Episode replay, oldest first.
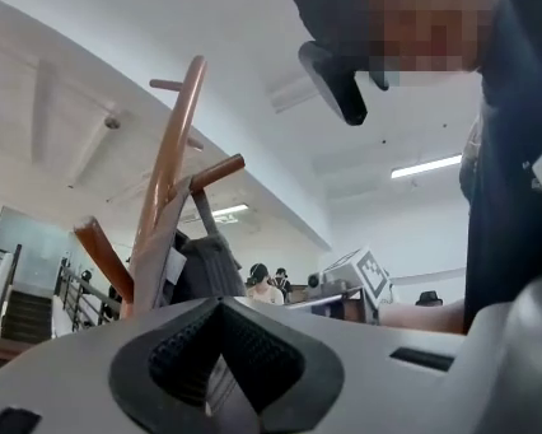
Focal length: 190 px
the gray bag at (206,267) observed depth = 0.19 metres
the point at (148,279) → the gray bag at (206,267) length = 0.07 metres
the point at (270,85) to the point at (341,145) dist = 1.55 metres
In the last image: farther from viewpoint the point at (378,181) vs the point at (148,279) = the point at (378,181)
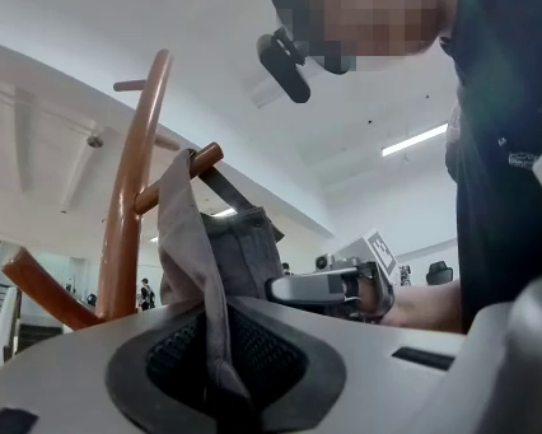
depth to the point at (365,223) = 3.88 metres
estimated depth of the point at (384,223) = 3.74 metres
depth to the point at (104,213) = 4.02 metres
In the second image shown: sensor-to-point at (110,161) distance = 2.54 metres
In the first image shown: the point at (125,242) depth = 4.93 metres
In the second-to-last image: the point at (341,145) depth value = 3.05 metres
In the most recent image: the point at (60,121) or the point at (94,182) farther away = the point at (94,182)
